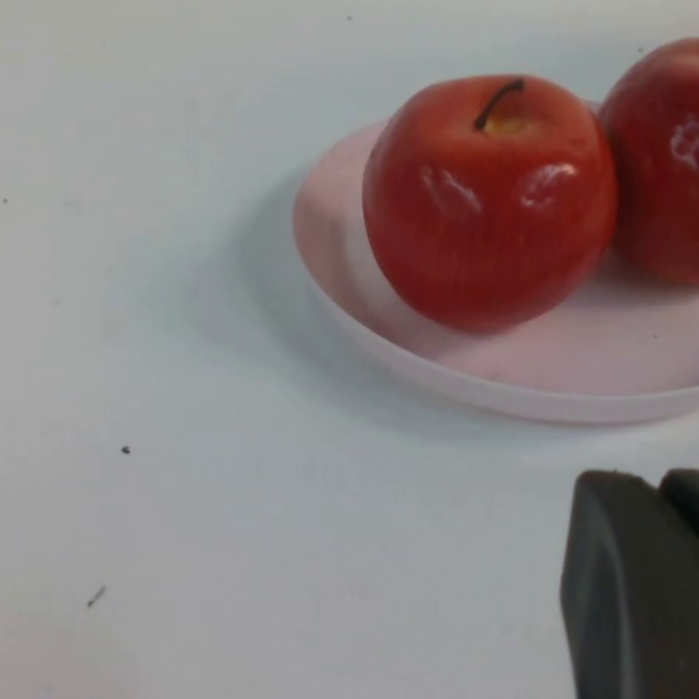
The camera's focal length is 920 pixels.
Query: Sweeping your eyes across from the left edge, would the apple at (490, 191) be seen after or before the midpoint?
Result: after
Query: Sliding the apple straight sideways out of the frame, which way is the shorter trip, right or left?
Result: right
